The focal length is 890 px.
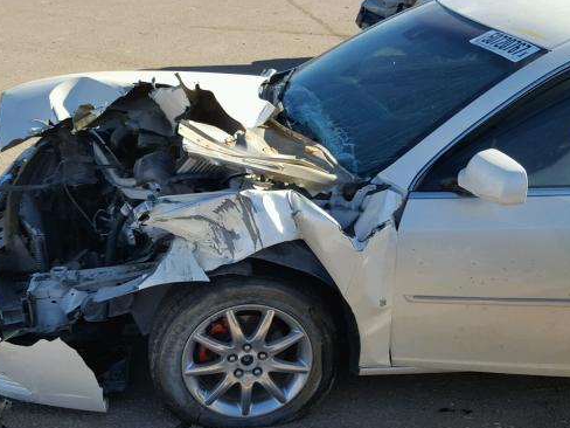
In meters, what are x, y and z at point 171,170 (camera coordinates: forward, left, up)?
(3.83, 0.49, 0.19)

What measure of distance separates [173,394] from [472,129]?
62.0 inches

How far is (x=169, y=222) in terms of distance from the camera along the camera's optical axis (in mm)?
3345

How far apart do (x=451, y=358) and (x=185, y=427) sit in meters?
1.11

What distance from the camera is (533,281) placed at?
334cm

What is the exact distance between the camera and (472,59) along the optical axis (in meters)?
3.74

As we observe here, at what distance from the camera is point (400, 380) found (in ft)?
13.2

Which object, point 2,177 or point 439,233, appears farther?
point 2,177

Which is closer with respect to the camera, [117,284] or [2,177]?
[117,284]

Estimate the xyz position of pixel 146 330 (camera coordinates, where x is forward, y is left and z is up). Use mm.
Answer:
(3580, 563, -473)

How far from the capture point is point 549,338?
136 inches

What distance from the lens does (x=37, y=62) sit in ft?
31.8

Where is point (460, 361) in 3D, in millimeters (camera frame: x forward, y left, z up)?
(3532, -701, -590)

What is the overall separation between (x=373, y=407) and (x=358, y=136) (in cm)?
117

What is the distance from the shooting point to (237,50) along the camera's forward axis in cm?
1070

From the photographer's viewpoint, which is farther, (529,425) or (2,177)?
(2,177)

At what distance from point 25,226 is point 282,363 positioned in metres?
1.37

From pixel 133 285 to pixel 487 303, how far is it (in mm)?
1363

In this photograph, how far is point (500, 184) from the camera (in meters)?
3.12

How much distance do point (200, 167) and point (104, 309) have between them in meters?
0.69

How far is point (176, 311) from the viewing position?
343cm
